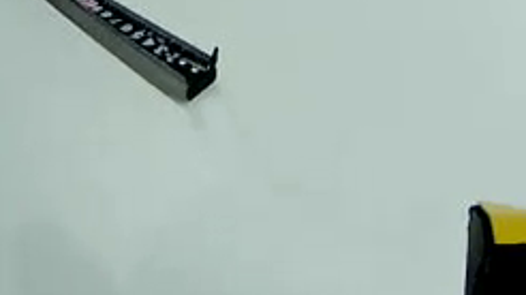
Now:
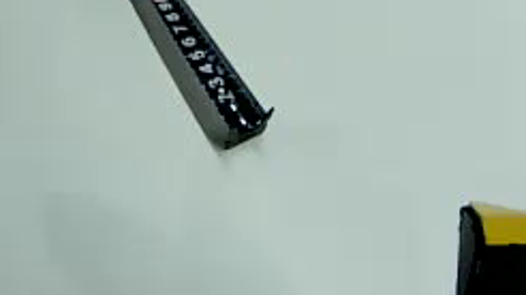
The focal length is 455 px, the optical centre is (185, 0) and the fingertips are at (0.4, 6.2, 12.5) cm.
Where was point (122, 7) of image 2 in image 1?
[58, 21]
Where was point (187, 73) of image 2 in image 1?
[131, 51]
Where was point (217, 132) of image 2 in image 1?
[174, 87]
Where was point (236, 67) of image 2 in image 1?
[174, 33]
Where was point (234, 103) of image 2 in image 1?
[182, 59]
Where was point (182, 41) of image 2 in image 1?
[121, 28]
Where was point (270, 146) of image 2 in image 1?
[224, 86]
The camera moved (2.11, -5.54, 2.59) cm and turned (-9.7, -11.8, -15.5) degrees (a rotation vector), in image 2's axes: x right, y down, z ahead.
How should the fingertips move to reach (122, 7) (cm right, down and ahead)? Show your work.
In image 1: (58, 21)
Lens distortion: small
Without the rotation = (58, 21) rotated by (9.7, 11.8, 15.5) degrees = (162, -77)
Disparity in y = -77 - 7 = -84 px
Pixels from centre = -77 - 0 = -77 px
Depth = (focal length · move down - pixels from centre · move ahead) / disparity = (455 · (-5.54) - (-77) · 2.59) / (-84) = (-2520.7 - (-199.43)) / (-84) = -2321.27 / (-84) = 27.6 cm
Right of the camera = (x - centre x) · depth / focal length = (122 - 185) · 27.6 / 455 = -3.8 cm
Down from the camera = (y - centre y) · depth / focal length = (7 - 0) · 27.6 / 455 = 0.4 cm
Offset = (right, down, depth) - fingertips = (-3.8, 0.4, 27.6) - (0.4, 6.2, 12.5) = (-4.2, -5.8, 15.1) cm
Between the fingers? no
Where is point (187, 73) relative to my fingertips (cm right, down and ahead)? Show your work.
In image 1: (131, 51)
Lens distortion: small
Without the rotation = (131, 51) rotated by (9.7, 11.8, 15.5) degrees = (223, -29)
Disparity in y = -29 - 73 = -102 px
Pixels from centre = -29 - 0 = -29 px
Depth = (focal length · move down - pixels from centre · move ahead) / disparity = (455 · (-5.54) - (-29) · 2.59) / (-102) = (-2520.7 - (-75.11)) / (-102) = -2445.59 / (-102) = 24.0 cm
Right of the camera = (x - centre x) · depth / focal length = (187 - 185) · 24.0 / 455 = 0.1 cm
Down from the camera = (y - centre y) · depth / focal length = (73 - 0) · 24.0 / 455 = 3.9 cm
Offset = (right, down, depth) - fingertips = (0.1, 3.9, 24.0) - (0.4, 6.2, 12.5) = (-0.3, -2.3, 11.5) cm
Between the fingers? no
